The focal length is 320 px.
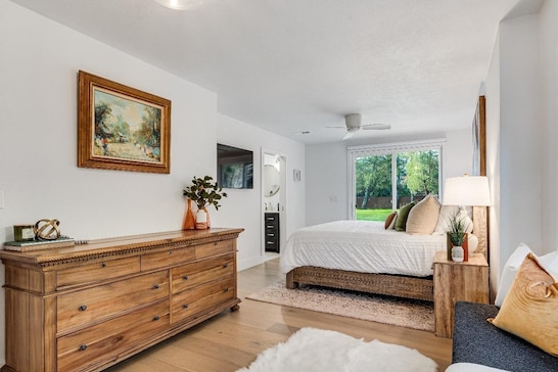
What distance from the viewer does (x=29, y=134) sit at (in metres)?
2.20

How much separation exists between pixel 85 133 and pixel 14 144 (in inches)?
17.6

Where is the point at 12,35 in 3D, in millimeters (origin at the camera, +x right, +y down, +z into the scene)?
(-1706, -966, 2156)

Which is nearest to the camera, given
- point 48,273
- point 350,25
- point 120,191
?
point 48,273

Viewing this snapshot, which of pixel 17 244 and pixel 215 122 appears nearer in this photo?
pixel 17 244

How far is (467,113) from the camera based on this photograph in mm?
4592

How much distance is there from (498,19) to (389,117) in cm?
266

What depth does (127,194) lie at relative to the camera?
9.16 ft

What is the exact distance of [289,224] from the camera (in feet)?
21.1

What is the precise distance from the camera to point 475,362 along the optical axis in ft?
3.94

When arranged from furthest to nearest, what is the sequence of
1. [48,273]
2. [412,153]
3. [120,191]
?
[412,153], [120,191], [48,273]

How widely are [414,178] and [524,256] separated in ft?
15.0

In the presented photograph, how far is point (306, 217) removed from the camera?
7120mm

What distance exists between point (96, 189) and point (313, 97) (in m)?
2.55

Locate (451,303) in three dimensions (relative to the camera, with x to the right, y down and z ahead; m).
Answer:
(1.44, 0.97, 2.52)

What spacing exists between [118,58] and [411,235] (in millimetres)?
3263

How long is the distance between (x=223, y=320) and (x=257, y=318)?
32 cm

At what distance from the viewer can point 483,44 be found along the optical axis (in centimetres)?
252

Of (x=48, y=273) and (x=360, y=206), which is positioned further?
(x=360, y=206)

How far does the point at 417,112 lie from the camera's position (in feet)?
15.0

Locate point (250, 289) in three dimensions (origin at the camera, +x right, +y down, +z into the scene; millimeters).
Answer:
(-346, 1304, 3931)

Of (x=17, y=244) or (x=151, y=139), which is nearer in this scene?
(x=17, y=244)

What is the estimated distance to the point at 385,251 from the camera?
334cm
